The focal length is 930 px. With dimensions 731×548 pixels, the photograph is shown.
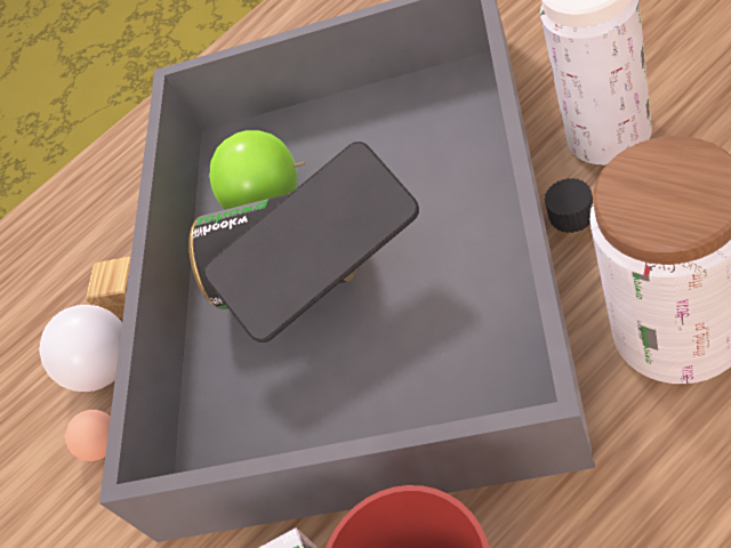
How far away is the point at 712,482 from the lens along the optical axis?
54.4 centimetres

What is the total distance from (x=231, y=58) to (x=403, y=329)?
0.295 meters

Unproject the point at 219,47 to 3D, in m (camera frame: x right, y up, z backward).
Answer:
(-0.146, 0.227, -0.929)

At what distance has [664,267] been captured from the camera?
483mm

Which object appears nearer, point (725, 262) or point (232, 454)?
point (725, 262)

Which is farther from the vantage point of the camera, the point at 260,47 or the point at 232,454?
the point at 260,47

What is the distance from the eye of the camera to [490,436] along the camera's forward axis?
528 millimetres

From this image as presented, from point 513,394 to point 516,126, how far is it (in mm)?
186

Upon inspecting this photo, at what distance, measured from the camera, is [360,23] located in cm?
77.0

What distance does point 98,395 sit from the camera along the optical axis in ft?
2.382

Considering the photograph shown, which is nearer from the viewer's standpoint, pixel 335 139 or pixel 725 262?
pixel 725 262

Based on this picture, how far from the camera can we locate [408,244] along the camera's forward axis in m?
0.710

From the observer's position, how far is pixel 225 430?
0.667 metres

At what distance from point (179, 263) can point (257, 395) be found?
0.142 metres

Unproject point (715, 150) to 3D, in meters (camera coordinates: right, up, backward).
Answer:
(0.187, 0.066, -0.494)

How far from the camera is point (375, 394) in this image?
64.5 cm

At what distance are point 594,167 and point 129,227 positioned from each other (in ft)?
1.325
